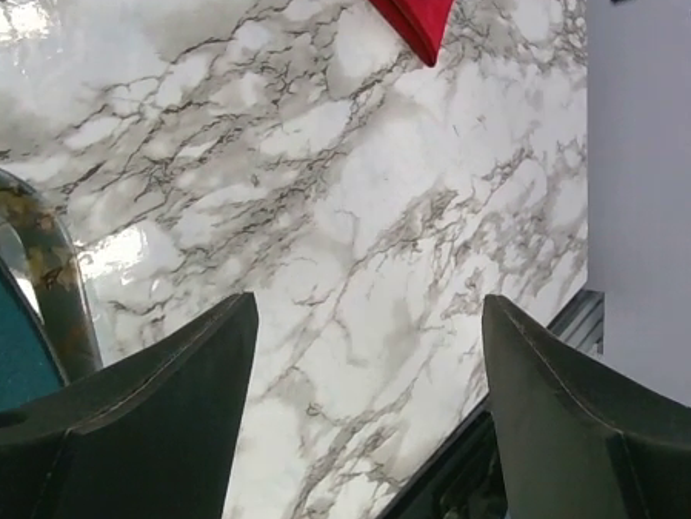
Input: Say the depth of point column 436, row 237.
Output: 460 mm
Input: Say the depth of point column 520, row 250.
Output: 581 mm
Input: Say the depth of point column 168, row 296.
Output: 290 mm
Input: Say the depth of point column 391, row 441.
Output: 456 mm
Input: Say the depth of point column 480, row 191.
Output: 503 mm
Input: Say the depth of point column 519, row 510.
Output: 106 mm
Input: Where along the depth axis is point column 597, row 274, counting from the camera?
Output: 764 mm
